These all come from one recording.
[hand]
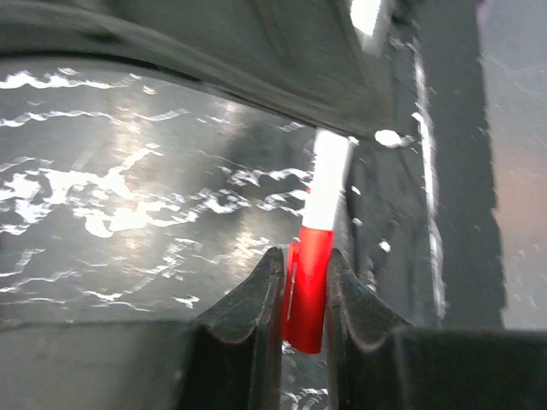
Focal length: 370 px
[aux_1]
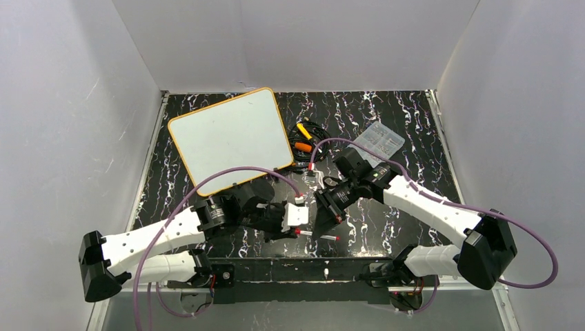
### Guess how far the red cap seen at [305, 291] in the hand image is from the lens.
About 11.7 centimeters

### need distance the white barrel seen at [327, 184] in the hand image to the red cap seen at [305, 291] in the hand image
About 3.5 centimeters

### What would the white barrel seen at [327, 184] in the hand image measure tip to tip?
About 3.1 centimeters

